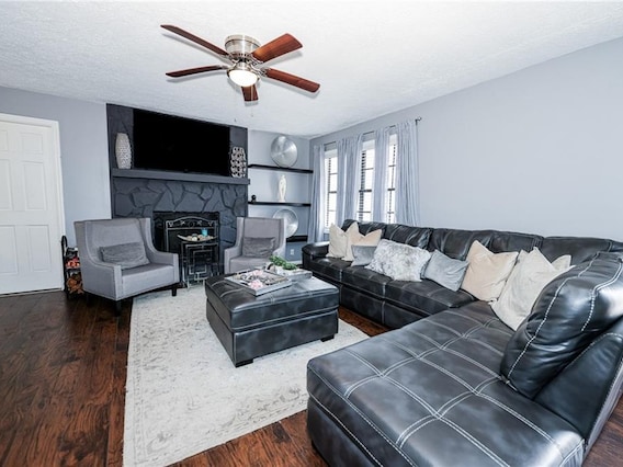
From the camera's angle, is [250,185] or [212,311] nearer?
[212,311]

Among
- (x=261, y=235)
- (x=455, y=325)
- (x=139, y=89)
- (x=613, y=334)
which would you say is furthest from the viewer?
(x=261, y=235)

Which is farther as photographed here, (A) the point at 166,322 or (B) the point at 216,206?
(B) the point at 216,206

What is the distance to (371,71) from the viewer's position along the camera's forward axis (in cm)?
283

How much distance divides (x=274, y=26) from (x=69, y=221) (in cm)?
362

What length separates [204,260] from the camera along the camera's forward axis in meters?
4.61

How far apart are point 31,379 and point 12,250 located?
253 cm

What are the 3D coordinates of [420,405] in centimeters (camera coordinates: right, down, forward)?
(40, 63, 107)

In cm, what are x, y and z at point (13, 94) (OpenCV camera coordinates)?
(-345, -161, 345)

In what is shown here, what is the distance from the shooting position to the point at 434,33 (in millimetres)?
2168

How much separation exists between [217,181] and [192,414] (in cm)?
364

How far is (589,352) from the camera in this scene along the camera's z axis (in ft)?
3.22

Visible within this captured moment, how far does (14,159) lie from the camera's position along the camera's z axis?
354cm

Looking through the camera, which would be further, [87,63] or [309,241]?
[309,241]

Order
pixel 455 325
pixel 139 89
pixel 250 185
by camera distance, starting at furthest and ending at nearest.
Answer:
pixel 250 185 → pixel 139 89 → pixel 455 325

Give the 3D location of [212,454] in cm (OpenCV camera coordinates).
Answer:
(-47, 105, 139)

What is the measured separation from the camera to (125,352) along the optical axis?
2.31 metres

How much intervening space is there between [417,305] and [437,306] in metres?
0.18

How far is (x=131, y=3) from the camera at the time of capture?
1913 millimetres

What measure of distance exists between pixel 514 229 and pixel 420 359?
2.13 m

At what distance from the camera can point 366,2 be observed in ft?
6.05

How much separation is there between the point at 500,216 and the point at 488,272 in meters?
0.86

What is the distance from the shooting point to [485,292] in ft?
7.69
